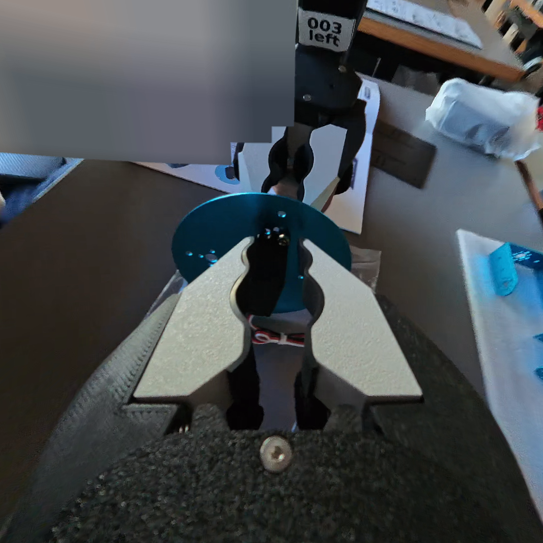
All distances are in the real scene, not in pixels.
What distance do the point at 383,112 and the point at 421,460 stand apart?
1.824 ft

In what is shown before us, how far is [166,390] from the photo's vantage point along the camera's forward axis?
66 millimetres

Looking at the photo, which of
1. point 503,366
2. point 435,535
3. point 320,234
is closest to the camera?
point 435,535

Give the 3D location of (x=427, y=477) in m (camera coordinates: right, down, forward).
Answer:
(0.027, 0.036, 0.046)

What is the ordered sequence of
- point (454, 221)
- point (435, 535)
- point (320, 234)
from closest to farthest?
point (435, 535), point (320, 234), point (454, 221)

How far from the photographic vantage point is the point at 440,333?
0.249 meters

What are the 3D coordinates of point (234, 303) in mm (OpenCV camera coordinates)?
(-12, 11, 91)

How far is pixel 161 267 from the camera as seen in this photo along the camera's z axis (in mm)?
242

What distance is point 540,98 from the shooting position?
1913 mm

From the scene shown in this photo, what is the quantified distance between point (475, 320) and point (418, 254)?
0.087 metres

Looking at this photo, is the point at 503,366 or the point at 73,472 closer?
the point at 73,472

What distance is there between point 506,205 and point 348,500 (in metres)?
0.488

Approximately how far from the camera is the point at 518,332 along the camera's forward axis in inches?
10.21

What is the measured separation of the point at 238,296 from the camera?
0.098 meters

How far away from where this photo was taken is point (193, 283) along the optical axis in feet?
0.331

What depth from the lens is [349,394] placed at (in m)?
0.064

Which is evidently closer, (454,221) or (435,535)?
(435,535)

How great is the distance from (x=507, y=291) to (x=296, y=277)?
0.799 ft

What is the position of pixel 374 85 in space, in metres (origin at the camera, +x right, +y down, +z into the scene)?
(0.192, -0.348, 0.490)

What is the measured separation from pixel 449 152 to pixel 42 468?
1.834 ft

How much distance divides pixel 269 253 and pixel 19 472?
0.620 ft

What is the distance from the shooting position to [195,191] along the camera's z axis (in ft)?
0.976
